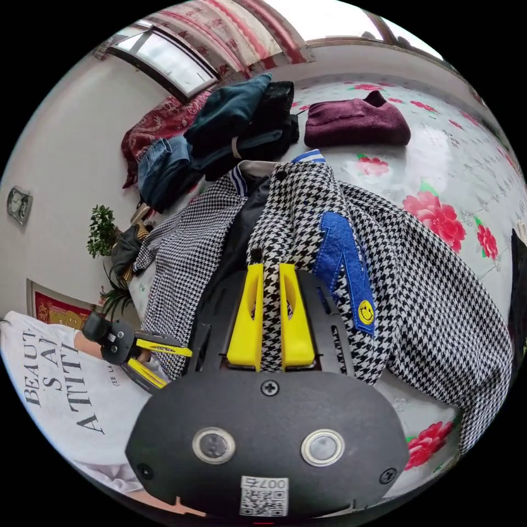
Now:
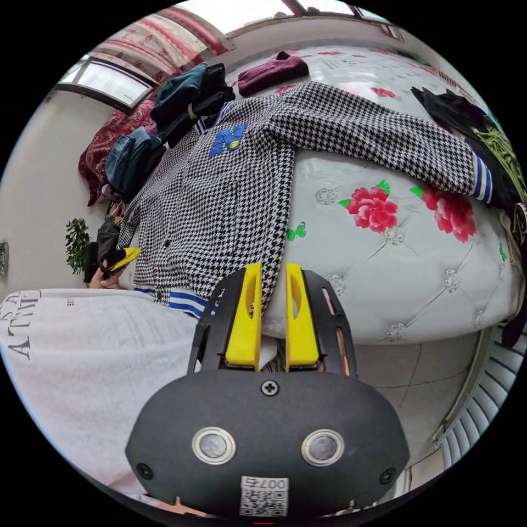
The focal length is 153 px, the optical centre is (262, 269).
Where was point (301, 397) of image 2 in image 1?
on the gripper
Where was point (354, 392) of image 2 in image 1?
on the gripper
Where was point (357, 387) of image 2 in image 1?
on the gripper
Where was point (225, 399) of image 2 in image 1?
on the gripper
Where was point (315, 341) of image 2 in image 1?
on the gripper
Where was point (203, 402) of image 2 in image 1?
on the gripper
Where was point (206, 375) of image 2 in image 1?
on the gripper
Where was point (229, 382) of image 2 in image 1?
on the gripper
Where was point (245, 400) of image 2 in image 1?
on the gripper
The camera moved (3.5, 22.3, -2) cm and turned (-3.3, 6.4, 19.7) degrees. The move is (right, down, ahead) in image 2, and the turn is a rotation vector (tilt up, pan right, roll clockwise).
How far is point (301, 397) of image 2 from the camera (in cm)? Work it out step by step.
In image 1: it moves with the camera, so can't triangulate
Estimated depth ≈ 4.0 cm
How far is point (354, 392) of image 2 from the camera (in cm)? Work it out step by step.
In image 1: it moves with the camera, so can't triangulate
Estimated depth ≈ 3.8 cm
